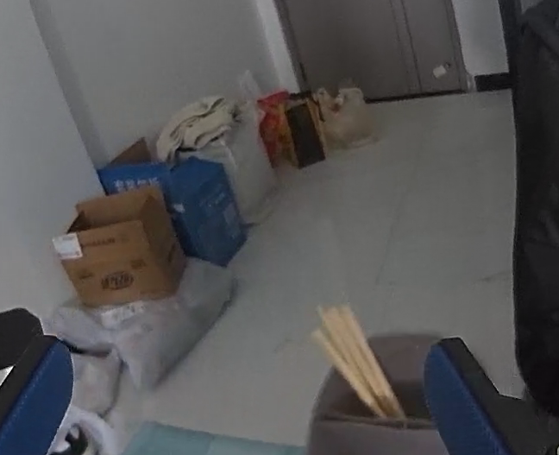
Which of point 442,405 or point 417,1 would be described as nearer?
point 442,405

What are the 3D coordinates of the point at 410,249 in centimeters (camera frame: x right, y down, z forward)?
(35.1, 6.2, 140.1)

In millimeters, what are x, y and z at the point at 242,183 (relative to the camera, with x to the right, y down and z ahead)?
(-115, -138, 1666)

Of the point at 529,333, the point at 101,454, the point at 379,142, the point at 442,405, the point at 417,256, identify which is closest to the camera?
the point at 442,405

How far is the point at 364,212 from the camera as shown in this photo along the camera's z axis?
1.64 m

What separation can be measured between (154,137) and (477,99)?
142.9 centimetres

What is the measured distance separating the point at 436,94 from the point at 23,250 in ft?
6.42

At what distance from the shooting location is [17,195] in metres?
1.21

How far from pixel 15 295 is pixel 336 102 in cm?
148.7

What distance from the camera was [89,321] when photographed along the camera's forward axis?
4.096 ft

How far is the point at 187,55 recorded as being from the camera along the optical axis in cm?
191.9

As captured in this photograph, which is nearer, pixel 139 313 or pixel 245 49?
pixel 139 313

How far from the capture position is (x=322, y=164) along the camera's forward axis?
2.04 meters

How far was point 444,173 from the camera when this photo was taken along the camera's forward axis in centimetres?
171.5

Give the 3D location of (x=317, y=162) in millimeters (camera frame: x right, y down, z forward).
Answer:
(147, -250, 2056)

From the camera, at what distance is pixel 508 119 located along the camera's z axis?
195.5 cm

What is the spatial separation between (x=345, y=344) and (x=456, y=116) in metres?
2.02

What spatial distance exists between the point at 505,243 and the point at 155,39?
51.82 inches

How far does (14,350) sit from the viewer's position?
158 millimetres

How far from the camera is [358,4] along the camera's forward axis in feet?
7.72

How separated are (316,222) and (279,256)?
0.629 feet

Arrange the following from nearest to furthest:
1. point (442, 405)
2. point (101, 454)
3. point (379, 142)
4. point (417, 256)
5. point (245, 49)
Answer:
1. point (442, 405)
2. point (101, 454)
3. point (417, 256)
4. point (379, 142)
5. point (245, 49)

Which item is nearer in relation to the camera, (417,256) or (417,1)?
(417,256)
